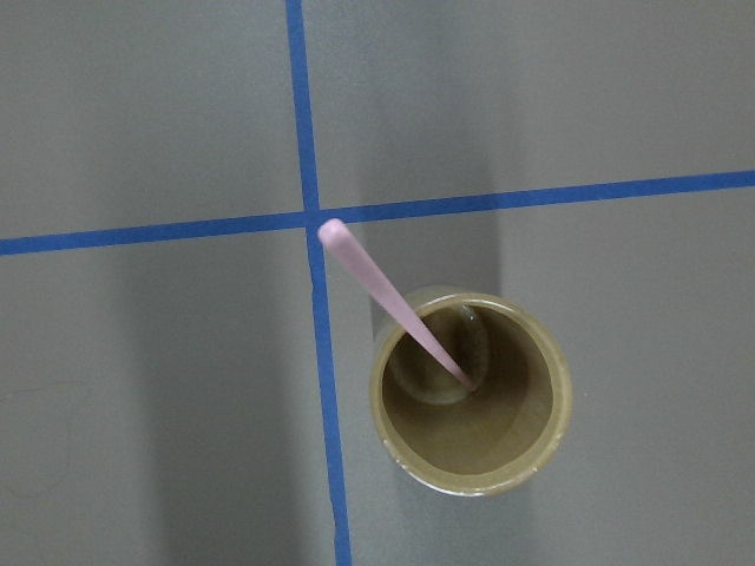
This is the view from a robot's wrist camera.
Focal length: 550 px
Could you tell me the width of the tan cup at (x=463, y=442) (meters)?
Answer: 0.079 meters
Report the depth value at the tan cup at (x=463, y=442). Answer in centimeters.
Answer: 26.5 centimeters
